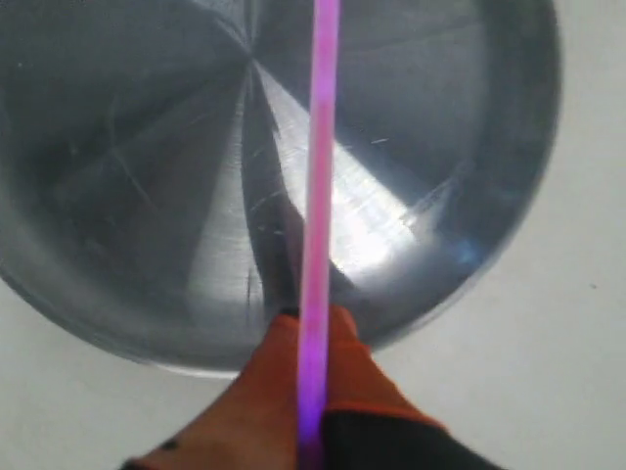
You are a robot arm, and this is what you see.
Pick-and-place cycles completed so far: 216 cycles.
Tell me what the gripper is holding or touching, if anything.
The gripper is holding a thin pink and purple stick.
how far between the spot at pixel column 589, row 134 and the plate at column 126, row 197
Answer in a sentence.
The plate at column 126, row 197 lies at a distance from the spot at pixel column 589, row 134 of about 0.203 meters.
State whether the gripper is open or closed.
Closed around something thin
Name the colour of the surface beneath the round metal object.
The surface is a pale off-white.
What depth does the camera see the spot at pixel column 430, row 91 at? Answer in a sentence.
In camera coordinates, the spot at pixel column 430, row 91 has a depth of 0.212 meters.
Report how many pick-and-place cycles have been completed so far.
So far, 216 cycles have been completed.
